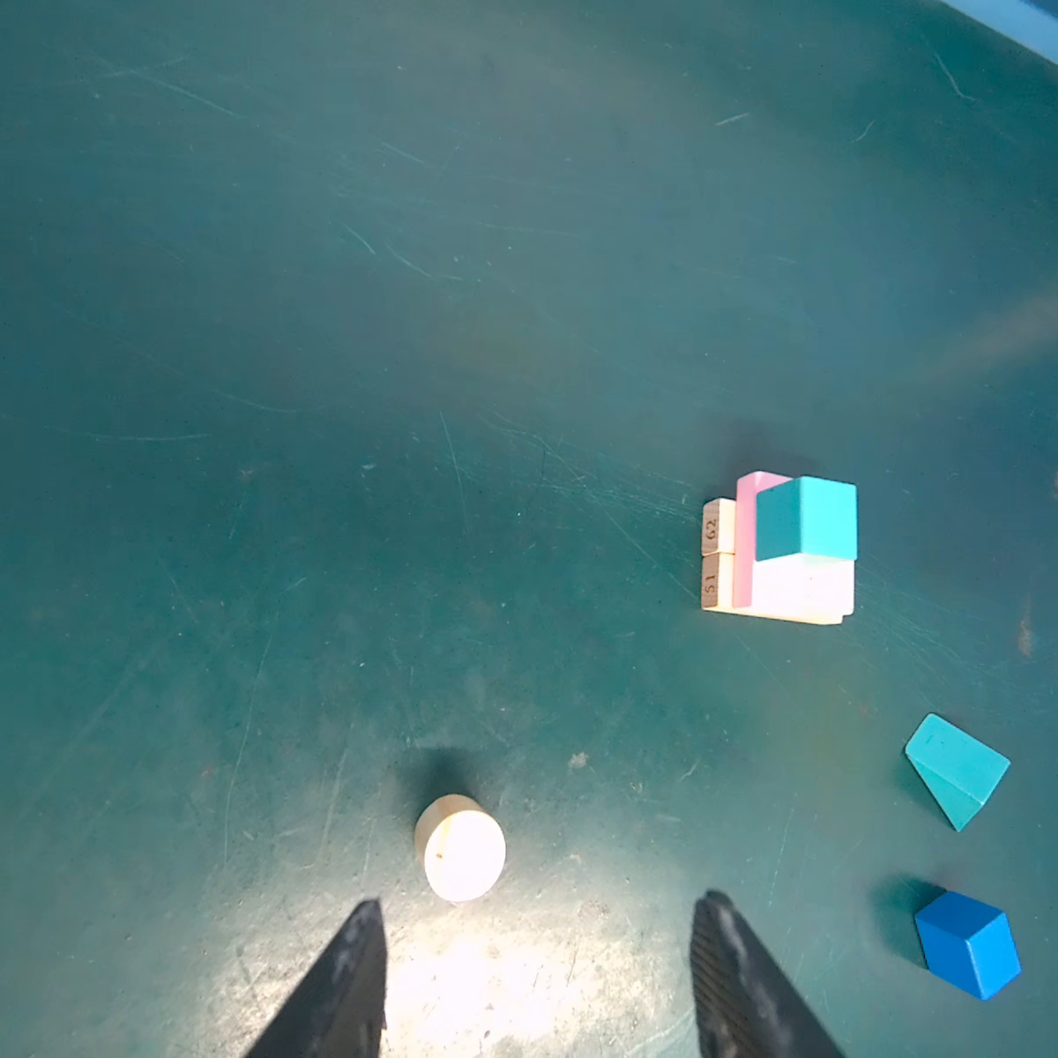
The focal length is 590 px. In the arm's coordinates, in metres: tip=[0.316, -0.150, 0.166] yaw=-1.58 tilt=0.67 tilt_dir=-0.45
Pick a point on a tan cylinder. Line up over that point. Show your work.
Tan cylinder: at (458, 835)
Where the gripper would land: (410, 759)
Gap right in the picture ≈ 0.015 m
Gap up in the picture ≈ -0.022 m
Picture right, in the arm's axes = (cos(yaw), sin(yaw)) = (cos(-1.58), sin(-1.58)) = (-0.009, -1.000)
Picture up, in the arm's axes = (-sin(yaw), cos(yaw)) = (1.000, -0.009)
Move = gap right × picture right + gap up × picture up = 0.015 × (-0.009, -1.000) + (-0.022) × (1.000, -0.009) = (-0.022, -0.015) m
Target = tip + move = (0.316, -0.150) + (-0.022, -0.015) = (0.294, -0.165) m
Length of the move = √((-0.022)² + (-0.015)²) = 0.027 m
Lined up before the move (within 0.02 m)? 0.027 ≥ 0.02, so no
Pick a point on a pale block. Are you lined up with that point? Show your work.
Pale block: at (723, 509)
Where the gripper would land: (410, 759)
Gap right in the picture ≈ 0.143 m
Gap up in the picture ≈ 0.103 m
Picture right, in the arm's axes = (cos(yaw), sin(yaw)) = (cos(-1.58), sin(-1.58)) = (-0.009, -1.000)
Picture up, in the arm's axes = (-sin(yaw), cos(yaw)) = (1.000, -0.009)
Move = gap right × picture right + gap up × picture up = 0.143 × (-0.009, -1.000) + 0.103 × (1.000, -0.009) = (0.102, -0.144) m
Target = tip + move = (0.316, -0.150) + (0.102, -0.144) = (0.418, -0.294) m
Length of the move = √(0.102² + (-0.144)²) = 0.176 m
Lined up (within 0.02 m)? 0.176 ≥ 0.02, so no
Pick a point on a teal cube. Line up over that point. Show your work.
Teal cube: at (806, 512)
Where the gripper would land: (410, 759)
Gap right in the picture ≈ 0.152 m
Gap up in the picture ≈ 0.092 m
Picture right, in the arm's axes = (cos(yaw), sin(yaw)) = (cos(-1.58), sin(-1.58)) = (-0.009, -1.000)
Picture up, in the arm's axes = (-sin(yaw), cos(yaw)) = (1.000, -0.009)
Move = gap right × picture right + gap up × picture up = 0.152 × (-0.009, -1.000) + 0.092 × (1.000, -0.009) = (0.091, -0.153) m
Target = tip + move = (0.316, -0.150) + (0.091, -0.153) = (0.407, -0.303) m
Length of the move = √(0.091² + (-0.153)²) = 0.178 m
Lined up before the move (within 0.02 m)? 0.178 ≥ 0.02, so no
